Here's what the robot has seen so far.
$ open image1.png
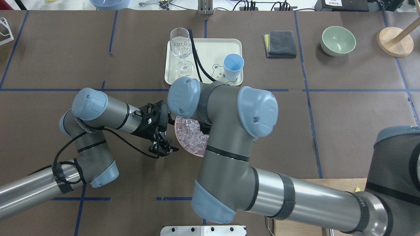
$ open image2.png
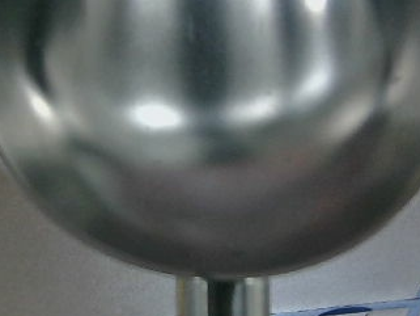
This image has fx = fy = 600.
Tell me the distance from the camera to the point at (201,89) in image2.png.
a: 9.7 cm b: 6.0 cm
a
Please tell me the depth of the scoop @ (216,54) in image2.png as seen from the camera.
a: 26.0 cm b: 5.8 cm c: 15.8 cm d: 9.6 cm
d
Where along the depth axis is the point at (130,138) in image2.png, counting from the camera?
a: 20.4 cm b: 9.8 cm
b
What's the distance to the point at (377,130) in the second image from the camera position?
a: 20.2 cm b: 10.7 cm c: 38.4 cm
b
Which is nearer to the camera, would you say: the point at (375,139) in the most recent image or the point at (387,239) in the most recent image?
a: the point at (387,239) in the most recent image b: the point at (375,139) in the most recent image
b
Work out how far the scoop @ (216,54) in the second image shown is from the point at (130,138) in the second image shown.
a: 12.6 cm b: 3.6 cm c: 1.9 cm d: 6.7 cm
c
